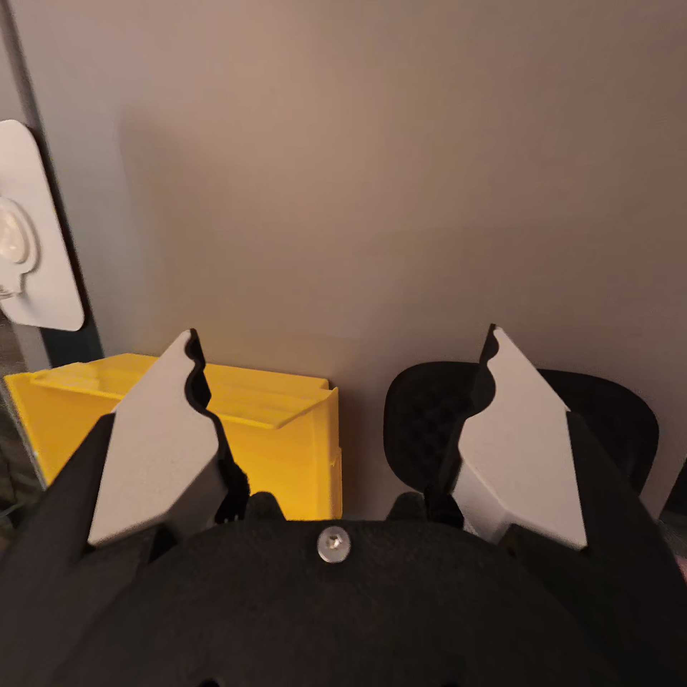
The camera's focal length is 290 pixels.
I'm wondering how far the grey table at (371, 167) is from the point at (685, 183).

The segment joining the point at (685, 183) and the grey table at (371, 167) has a length of 18.1 centimetres.

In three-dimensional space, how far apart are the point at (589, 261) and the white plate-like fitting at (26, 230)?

The point at (589, 261) and the white plate-like fitting at (26, 230) are 55.2 centimetres apart.

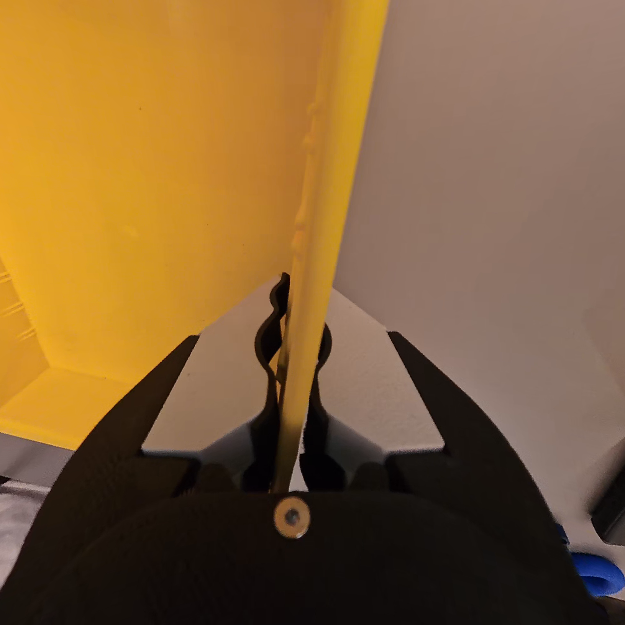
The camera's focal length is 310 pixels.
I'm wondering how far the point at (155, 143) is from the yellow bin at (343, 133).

The segment joining the yellow bin at (343, 133) and the point at (155, 143) has a length of 12.2 centimetres.

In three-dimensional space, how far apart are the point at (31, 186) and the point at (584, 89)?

The point at (31, 186) and the point at (584, 89) are 24.7 centimetres apart.

